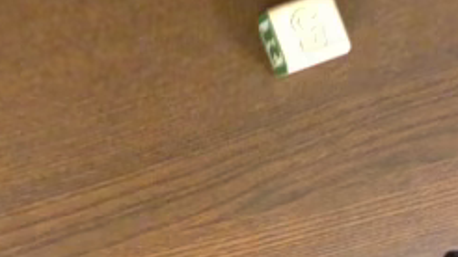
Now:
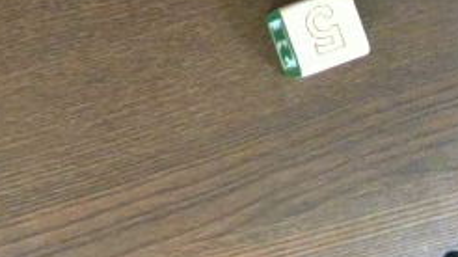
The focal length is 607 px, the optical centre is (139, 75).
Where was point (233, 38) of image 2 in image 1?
[227, 39]
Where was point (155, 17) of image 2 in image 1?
[154, 21]
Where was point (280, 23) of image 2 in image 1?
[268, 24]
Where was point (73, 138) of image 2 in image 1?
[79, 132]
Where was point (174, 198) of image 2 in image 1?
[172, 187]
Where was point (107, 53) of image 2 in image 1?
[110, 53]
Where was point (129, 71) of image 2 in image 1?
[130, 70]
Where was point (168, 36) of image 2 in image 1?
[166, 38]
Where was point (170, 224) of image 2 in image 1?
[168, 211]
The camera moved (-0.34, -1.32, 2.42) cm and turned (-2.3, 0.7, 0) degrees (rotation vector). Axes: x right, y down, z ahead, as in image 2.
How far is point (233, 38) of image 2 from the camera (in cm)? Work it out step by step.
In image 1: (227, 39)
Lens distortion: small
With the camera's turn undone = (227, 39) rotated by (2.3, -0.7, 0) degrees = (220, 15)
Disparity in y = 15 − 38 = -23 px
Pixels from centre = 15 − 75 = -60 px
Depth = (focal length × move down − pixels from centre × move ahead) / disparity = (607 × (-1.32) − (-60) × 2.42) / (-23) = (-801.24 − (-145.2)) / (-23) = -656.04 / (-23) = 28.5 cm
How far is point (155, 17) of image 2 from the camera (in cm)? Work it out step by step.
In image 1: (154, 21)
Lens distortion: small
With the camera's turn undone = (154, 21) rotated by (2.3, -0.7, 0) degrees = (147, -4)
Disparity in y = -4 − 17 = -21 px
Pixels from centre = -4 − 75 = -79 px
Depth = (focal length × move down − pixels from centre × move ahead) / disparity = (607 × (-1.32) − (-79) × 2.42) / (-21) = (-801.24 − (-191.18)) / (-21) = -610.06 / (-21) = 29.1 cm
